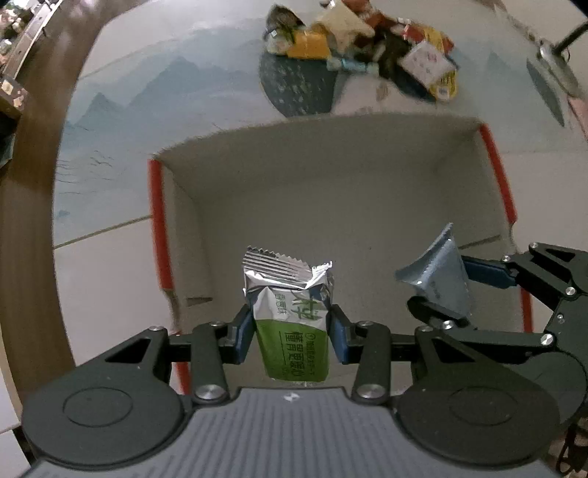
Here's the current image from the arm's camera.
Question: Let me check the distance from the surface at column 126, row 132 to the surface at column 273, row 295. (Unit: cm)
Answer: 30.4 cm.

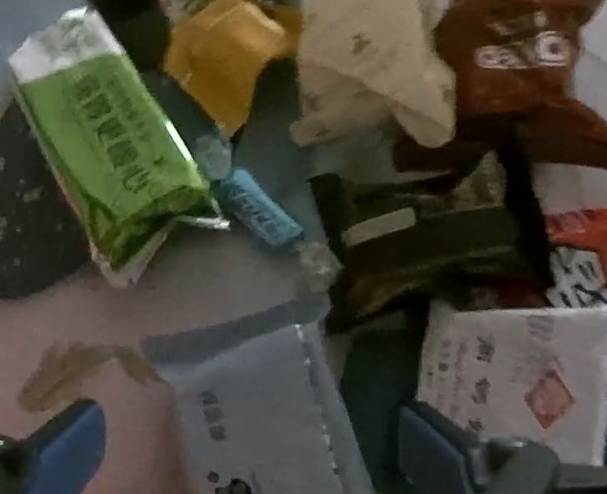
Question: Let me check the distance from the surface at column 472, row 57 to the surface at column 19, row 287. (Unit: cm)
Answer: 19.0 cm.

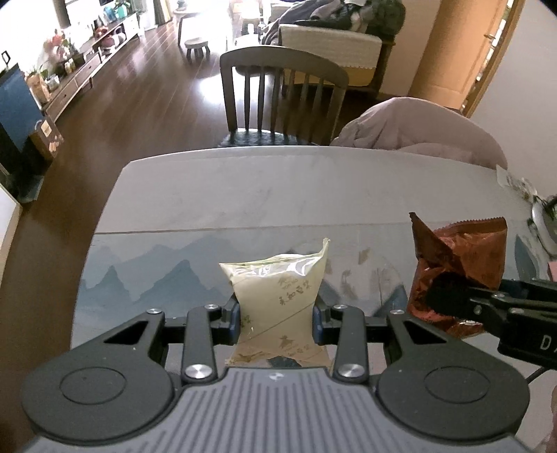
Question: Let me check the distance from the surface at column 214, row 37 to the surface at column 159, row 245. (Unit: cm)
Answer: 321.6 cm.

